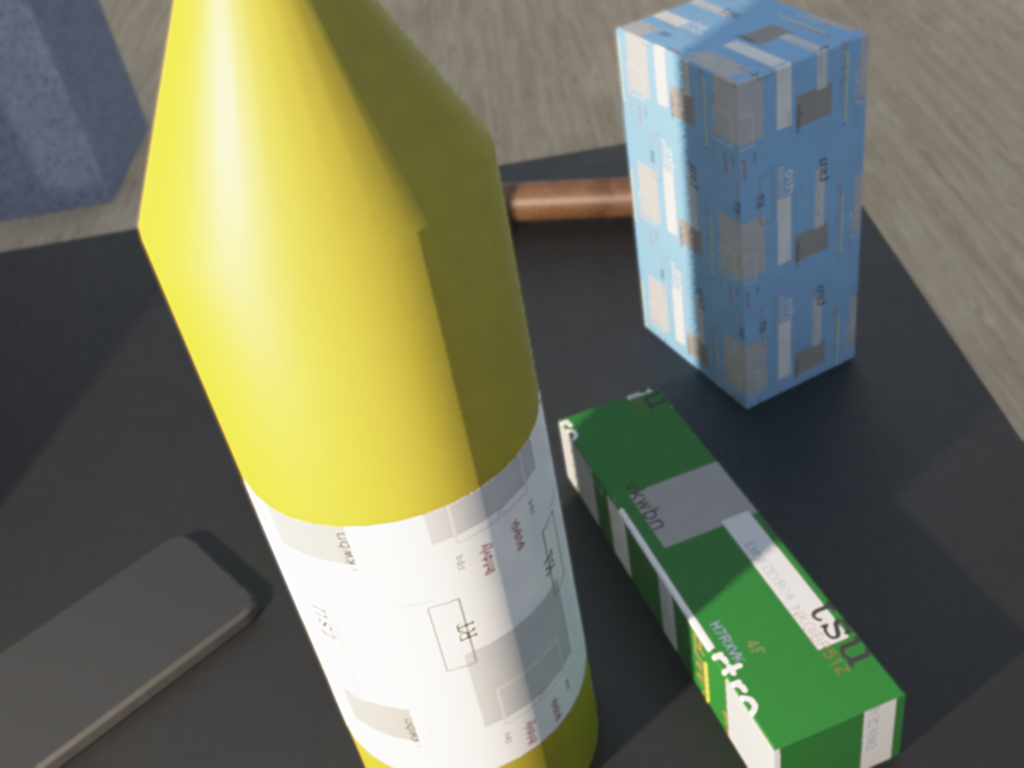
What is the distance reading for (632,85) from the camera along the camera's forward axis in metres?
0.496

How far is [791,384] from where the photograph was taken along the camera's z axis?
0.529 m

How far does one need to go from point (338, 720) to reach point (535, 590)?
144 millimetres

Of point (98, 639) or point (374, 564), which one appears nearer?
point (374, 564)

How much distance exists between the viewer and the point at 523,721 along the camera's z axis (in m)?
0.340

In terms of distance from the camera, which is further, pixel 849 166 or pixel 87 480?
pixel 87 480

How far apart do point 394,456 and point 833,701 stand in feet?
0.595

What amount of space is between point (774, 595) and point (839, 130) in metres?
0.202

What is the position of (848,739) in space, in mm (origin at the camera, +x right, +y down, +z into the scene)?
(110, 117, 353)

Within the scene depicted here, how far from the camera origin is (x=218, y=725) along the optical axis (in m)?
0.425

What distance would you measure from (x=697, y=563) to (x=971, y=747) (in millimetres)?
111

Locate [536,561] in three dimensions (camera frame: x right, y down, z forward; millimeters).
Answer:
(7, 52, 313)

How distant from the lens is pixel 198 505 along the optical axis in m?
0.531

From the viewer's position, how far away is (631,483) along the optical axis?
17.51 inches

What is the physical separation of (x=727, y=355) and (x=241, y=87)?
0.339 meters

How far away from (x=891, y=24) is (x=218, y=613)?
2288 mm

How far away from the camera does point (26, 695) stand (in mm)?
442

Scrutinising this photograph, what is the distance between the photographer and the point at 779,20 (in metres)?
0.465

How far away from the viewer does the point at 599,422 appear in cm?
47.8

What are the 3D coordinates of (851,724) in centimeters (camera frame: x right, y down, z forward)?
(11.0, 11.0, 34.8)

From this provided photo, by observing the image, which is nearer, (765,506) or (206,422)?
(765,506)

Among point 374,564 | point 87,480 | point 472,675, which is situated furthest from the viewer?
point 87,480

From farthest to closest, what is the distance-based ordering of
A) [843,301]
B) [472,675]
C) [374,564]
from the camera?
[843,301], [472,675], [374,564]
